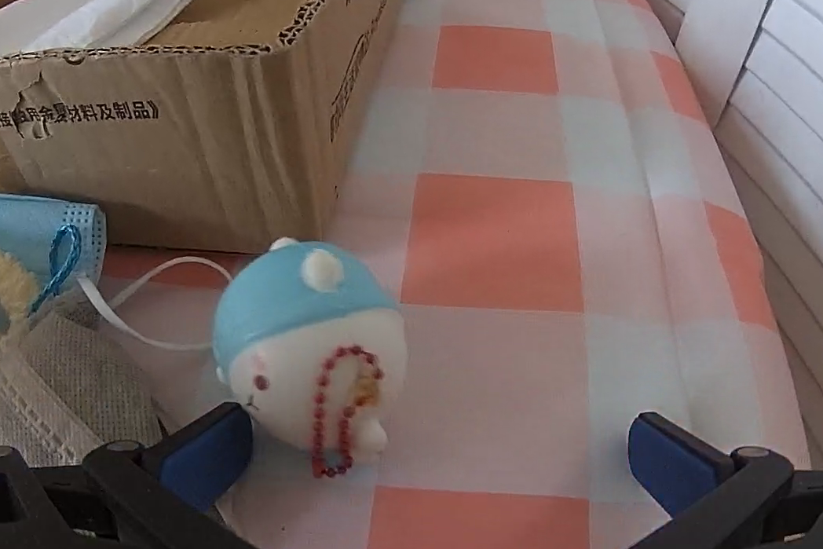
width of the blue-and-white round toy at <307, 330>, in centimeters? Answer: ~4.8 centimeters
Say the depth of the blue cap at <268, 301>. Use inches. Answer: ~4.8 inches
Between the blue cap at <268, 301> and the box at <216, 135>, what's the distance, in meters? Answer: ~0.046 meters
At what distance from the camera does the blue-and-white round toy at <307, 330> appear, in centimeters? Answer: ~12.1 centimeters
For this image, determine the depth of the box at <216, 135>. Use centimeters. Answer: ~13.5 centimeters
